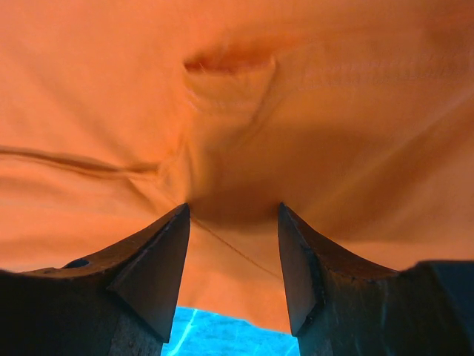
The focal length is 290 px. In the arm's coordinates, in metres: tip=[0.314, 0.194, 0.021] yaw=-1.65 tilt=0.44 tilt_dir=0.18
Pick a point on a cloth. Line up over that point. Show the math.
Cloth: at (232, 107)
Where the gripper would land: (234, 205)
Error right in the picture ≈ 0.001 m
Error up in the picture ≈ 0.053 m
Picture right, in the arm's axes = (cos(yaw), sin(yaw)) = (cos(-1.65), sin(-1.65)) = (-0.079, -0.997)
Picture up, in the arm's axes = (-sin(yaw), cos(yaw)) = (0.997, -0.079)
Move = error right × picture right + error up × picture up = 0.001 × (-0.079, -0.997) + 0.053 × (0.997, -0.079) = (0.053, -0.005) m
Goal = tip + move = (0.314, 0.194) + (0.053, -0.005) = (0.367, 0.189) m
Length of the move = √(0.053² + (-0.005)²) = 0.053 m
Lined up already (within 0.02 m)? 0.053 ≥ 0.02, so no
